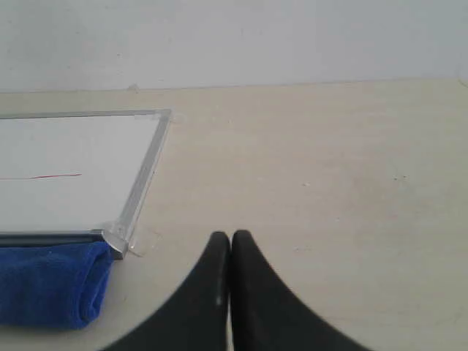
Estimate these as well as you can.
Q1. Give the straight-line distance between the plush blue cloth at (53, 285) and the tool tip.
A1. 22.3 centimetres.

